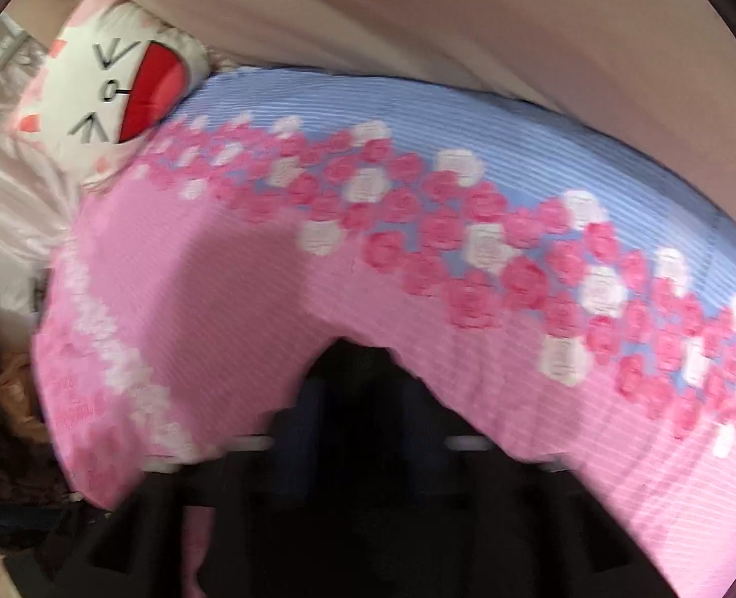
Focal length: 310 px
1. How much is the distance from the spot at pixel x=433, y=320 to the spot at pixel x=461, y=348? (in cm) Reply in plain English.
Taking depth into account, the spot at pixel x=433, y=320 and the spot at pixel x=461, y=348 are 2.5 cm apart.
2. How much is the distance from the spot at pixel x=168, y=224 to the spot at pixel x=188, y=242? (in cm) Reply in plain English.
Taking depth into account, the spot at pixel x=168, y=224 and the spot at pixel x=188, y=242 are 5.9 cm apart.
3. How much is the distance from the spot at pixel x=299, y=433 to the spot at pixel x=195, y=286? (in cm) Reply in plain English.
Taking depth into account, the spot at pixel x=299, y=433 and the spot at pixel x=195, y=286 are 22.3 cm apart.
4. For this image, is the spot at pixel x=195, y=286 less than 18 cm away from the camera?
Nope.
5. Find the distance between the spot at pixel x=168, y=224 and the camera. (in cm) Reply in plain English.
The distance between the lens and the spot at pixel x=168, y=224 is 29.6 cm.
